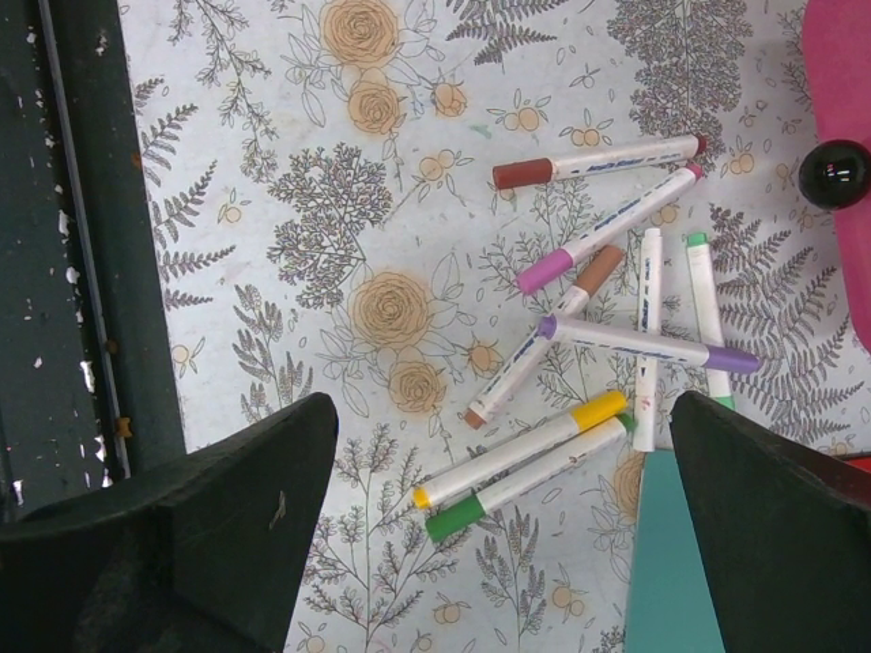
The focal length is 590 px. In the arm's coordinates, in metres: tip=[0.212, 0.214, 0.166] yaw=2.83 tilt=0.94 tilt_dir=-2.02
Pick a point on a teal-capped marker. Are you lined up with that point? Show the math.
Teal-capped marker: at (558, 459)
Going straight down, the gripper lands at: (449, 383)
Offset right in the image ≈ 0.057 m
Offset up in the image ≈ -0.039 m
Image right, in the arm's axes = (cos(yaw), sin(yaw)) = (cos(2.83), sin(2.83)) = (-0.952, 0.307)
Image up, in the arm's axes = (-sin(yaw), cos(yaw)) = (-0.307, -0.952)
Move = offset right × image right + offset up × image up = 0.057 × (-0.952, 0.307) + (-0.039) × (-0.307, -0.952) = (-0.042, 0.055) m
Target = tip + move = (0.212, 0.214) + (-0.042, 0.055) = (0.170, 0.269) m
Distance to move = √((-0.042)² + 0.055²) = 0.069 m
Lined up (within 0.02 m)? 0.069 ≥ 0.02, so no
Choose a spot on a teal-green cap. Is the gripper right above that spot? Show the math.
Teal-green cap: at (463, 513)
Going straight down, the gripper lands at: (449, 383)
Offset right in the image ≈ 0.006 m
Offset up in the image ≈ -0.065 m
Image right, in the arm's axes = (cos(yaw), sin(yaw)) = (cos(2.83), sin(2.83)) = (-0.952, 0.307)
Image up, in the arm's axes = (-sin(yaw), cos(yaw)) = (-0.307, -0.952)
Move = offset right × image right + offset up × image up = 0.006 × (-0.952, 0.307) + (-0.065) × (-0.307, -0.952) = (0.014, 0.064) m
Target = tip + move = (0.212, 0.214) + (0.014, 0.064) = (0.226, 0.278) m
Distance to move = √(0.014² + 0.064²) = 0.066 m
Lined up (within 0.02 m)? 0.066 ≥ 0.02, so no
